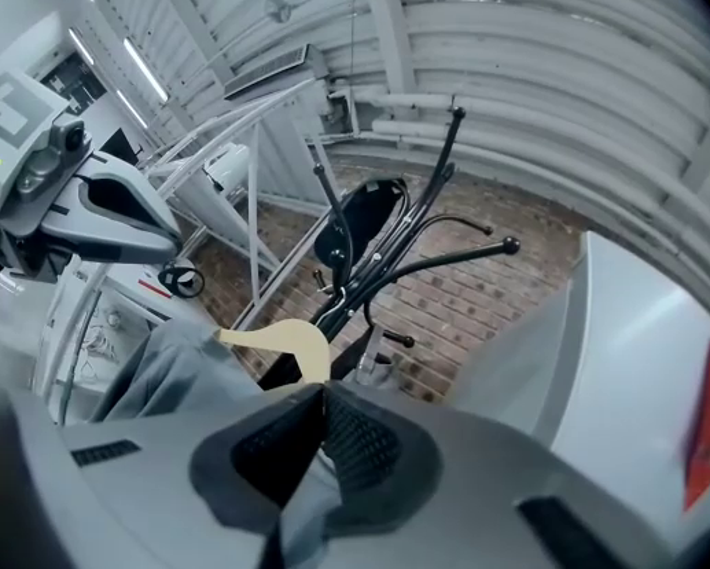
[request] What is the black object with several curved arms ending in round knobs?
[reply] It is a coat rack.
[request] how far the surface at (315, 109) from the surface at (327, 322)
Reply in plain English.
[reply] Straight-line distance, the surface at (315, 109) to the surface at (327, 322): 65.0 in.
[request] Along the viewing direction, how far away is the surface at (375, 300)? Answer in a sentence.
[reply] The surface at (375, 300) appears at a camera distance of 34.3 in.
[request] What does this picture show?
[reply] A wide-angle view from a gripper shows a black coat rack with ball-tipped arms, a beige hanger-like piece and grey fabric in a room with white ribbed walls and a brick-patterned floor.
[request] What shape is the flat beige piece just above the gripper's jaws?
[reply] Curved, like a hook
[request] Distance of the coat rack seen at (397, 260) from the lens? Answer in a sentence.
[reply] The camera sees the coat rack seen at (397, 260) at a depth of 14.6 in.
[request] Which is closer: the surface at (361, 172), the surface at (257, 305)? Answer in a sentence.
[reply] Weighing the surface at (361, 172) against the surface at (257, 305) for camera distance, the nearer is the surface at (257, 305).
